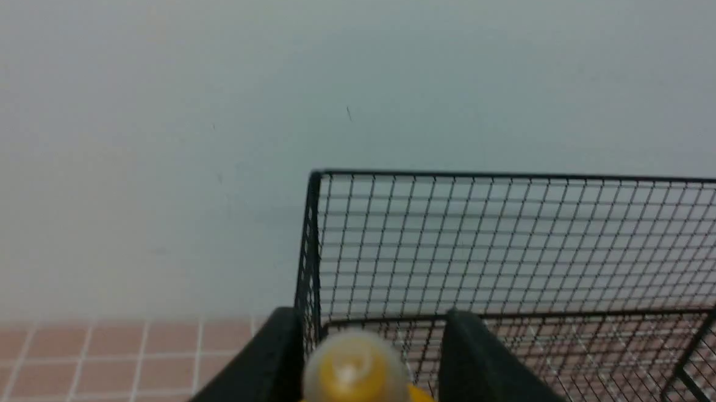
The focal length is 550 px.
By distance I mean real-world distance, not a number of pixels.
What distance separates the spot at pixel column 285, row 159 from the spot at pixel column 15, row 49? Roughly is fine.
Measured in 3D, the distance from the spot at pixel column 285, row 159 to the spot at pixel column 15, row 49 is 20 cm.
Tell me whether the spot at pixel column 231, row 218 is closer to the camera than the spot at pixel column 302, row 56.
no
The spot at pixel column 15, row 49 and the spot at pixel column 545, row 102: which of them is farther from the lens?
Of the spot at pixel column 15, row 49 and the spot at pixel column 545, row 102, the one with the larger depth is the spot at pixel column 545, row 102.
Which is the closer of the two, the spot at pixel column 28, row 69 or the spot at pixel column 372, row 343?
Of the spot at pixel column 28, row 69 and the spot at pixel column 372, row 343, the lower depth value goes to the spot at pixel column 372, row 343.
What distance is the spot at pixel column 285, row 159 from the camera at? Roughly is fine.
The estimated depth of the spot at pixel column 285, row 159 from the camera is 45 cm.
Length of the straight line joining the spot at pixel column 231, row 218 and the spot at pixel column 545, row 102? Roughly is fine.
The distance from the spot at pixel column 231, row 218 to the spot at pixel column 545, row 102 is 28 cm.
